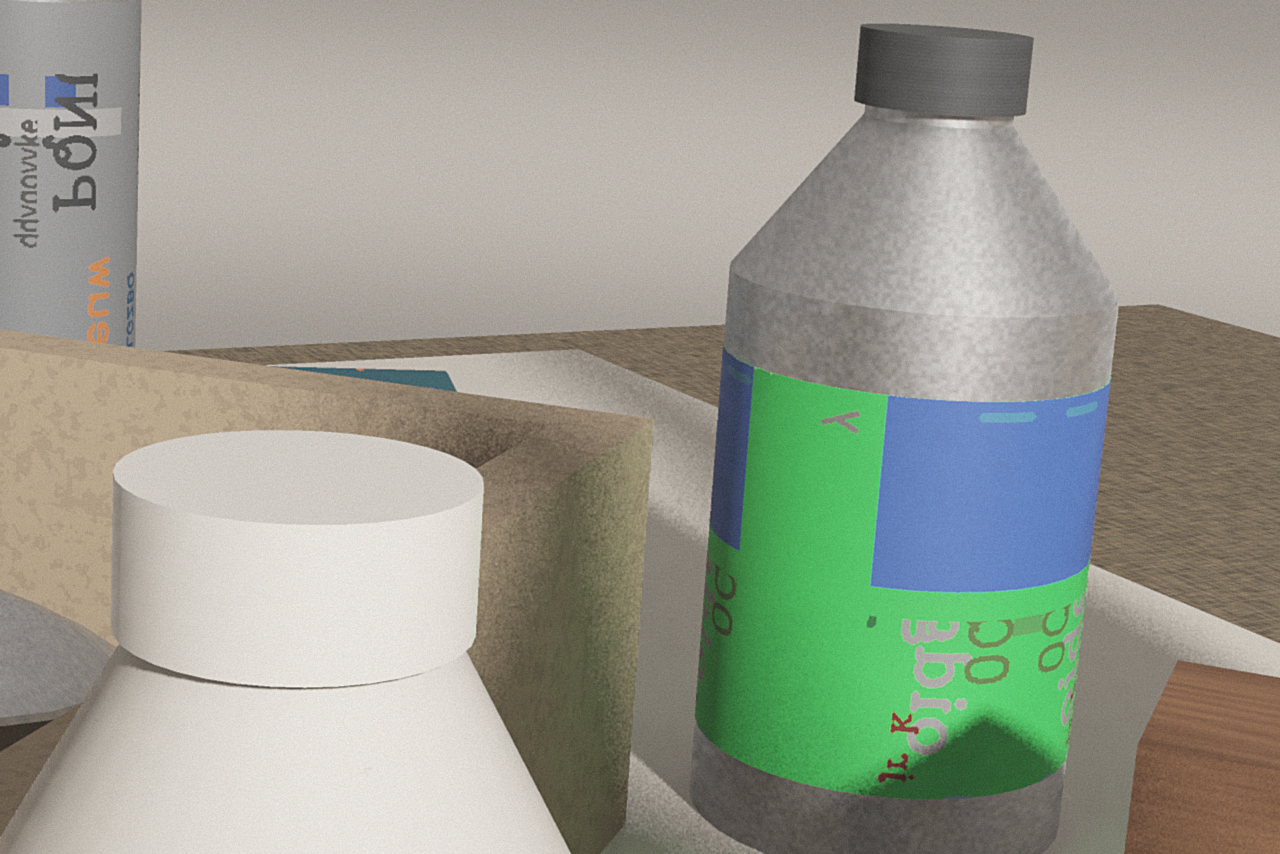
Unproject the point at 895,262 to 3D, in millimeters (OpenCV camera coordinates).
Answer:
(42, -27, 394)

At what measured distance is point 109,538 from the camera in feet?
1.418

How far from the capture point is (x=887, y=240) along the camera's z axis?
15.60 inches

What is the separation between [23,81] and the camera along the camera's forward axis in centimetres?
53.2

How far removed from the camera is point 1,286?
542 millimetres

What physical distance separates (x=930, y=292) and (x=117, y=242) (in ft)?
0.781

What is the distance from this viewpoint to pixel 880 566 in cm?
40.0

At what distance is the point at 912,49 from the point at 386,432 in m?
0.111

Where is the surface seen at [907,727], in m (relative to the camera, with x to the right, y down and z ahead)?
(0.046, 0.051, 0.406)

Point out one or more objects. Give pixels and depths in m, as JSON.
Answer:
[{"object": "bottle", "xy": [905, 478], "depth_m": 0.396}]

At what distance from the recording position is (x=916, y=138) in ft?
1.324

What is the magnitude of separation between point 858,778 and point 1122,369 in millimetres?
5217

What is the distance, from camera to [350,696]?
0.186 m

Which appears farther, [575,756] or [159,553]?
[575,756]

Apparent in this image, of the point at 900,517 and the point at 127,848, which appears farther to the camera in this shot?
the point at 900,517

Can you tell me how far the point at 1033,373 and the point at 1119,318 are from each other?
590.1cm

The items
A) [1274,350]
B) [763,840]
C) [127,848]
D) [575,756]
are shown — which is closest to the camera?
[127,848]

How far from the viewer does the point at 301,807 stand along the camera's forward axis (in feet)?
0.600
